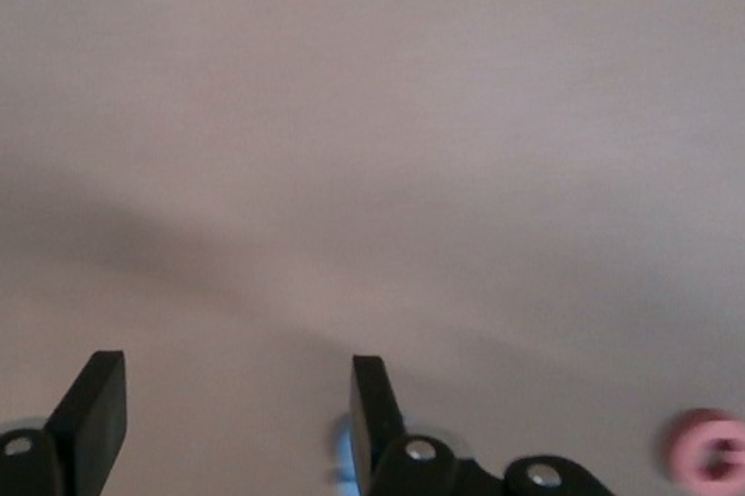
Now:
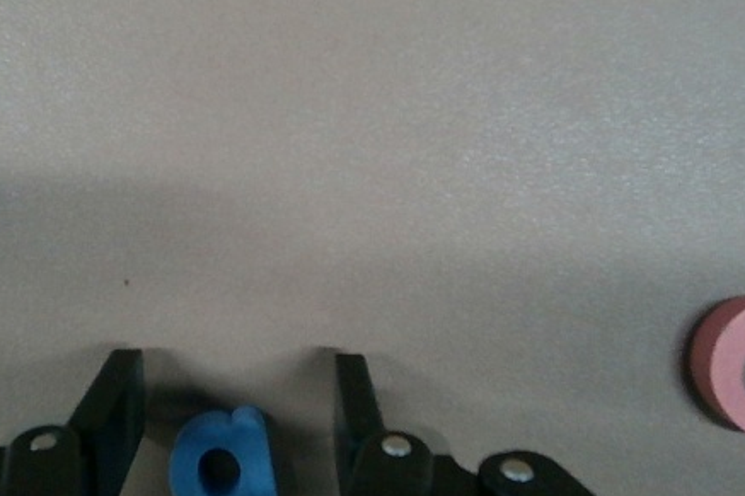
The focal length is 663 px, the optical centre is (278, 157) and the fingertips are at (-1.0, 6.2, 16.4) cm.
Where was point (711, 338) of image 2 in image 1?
[681, 434]
